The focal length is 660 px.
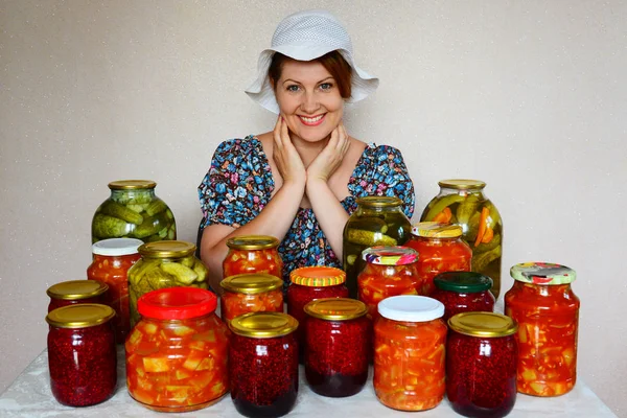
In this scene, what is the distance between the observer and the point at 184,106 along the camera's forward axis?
2.30 m

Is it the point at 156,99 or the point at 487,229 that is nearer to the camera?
the point at 487,229

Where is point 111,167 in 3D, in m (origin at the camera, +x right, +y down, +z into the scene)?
(-0.71, -0.15, 2.34)

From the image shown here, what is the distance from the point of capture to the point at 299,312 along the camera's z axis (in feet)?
3.42

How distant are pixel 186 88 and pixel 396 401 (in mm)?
1644

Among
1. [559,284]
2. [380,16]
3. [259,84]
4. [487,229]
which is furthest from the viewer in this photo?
[380,16]

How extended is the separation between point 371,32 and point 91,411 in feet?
5.53

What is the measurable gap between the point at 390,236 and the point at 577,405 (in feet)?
1.35

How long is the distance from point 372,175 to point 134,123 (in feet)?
2.99

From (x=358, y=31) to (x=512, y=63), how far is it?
55cm

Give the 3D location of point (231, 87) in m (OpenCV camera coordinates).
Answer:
(-0.28, -0.42, 2.30)

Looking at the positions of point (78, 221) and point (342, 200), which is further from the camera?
point (78, 221)

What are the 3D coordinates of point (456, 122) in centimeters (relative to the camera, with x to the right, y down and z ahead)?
(50, -30, 234)

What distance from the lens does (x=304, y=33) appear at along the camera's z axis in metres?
1.72

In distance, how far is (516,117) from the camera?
7.66 ft

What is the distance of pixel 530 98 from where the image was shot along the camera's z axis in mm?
2324

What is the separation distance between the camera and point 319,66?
1779 millimetres

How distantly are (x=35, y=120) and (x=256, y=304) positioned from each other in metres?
1.67

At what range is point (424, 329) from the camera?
876mm

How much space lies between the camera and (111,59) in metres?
2.27

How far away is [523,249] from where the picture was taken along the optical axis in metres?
2.43

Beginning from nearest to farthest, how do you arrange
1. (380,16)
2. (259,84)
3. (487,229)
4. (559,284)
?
(559,284) → (487,229) → (259,84) → (380,16)

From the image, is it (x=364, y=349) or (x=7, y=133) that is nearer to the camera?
(x=364, y=349)
